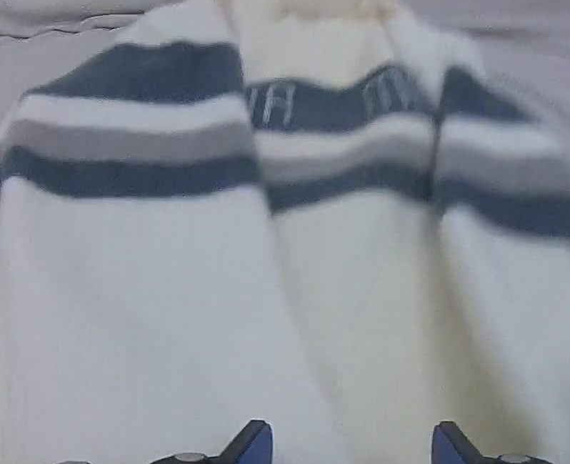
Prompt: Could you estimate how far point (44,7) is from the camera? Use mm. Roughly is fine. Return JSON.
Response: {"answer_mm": 572}

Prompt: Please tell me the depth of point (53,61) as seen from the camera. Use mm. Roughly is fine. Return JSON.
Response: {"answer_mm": 528}

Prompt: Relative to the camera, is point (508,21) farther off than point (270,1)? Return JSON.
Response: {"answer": true}

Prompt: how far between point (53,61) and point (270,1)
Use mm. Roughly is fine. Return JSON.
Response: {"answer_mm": 245}

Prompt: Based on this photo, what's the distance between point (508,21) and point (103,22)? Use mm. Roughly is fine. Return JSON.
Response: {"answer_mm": 546}

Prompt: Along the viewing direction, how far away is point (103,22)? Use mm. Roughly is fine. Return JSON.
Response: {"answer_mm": 592}

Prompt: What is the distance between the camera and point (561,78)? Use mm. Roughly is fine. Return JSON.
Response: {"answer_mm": 598}

